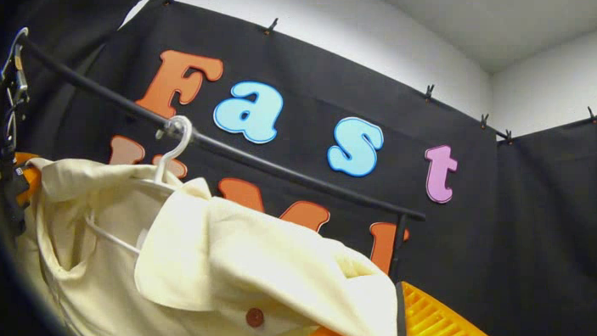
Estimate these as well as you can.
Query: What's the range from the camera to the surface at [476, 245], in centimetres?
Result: 98.5 centimetres
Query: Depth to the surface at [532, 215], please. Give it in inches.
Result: 33.6 inches
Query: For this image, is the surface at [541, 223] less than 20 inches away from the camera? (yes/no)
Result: No
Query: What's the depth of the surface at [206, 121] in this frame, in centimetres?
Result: 93.8 centimetres
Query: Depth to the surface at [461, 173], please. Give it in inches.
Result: 42.4 inches
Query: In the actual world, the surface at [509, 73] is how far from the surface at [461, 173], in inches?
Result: 65.3 inches
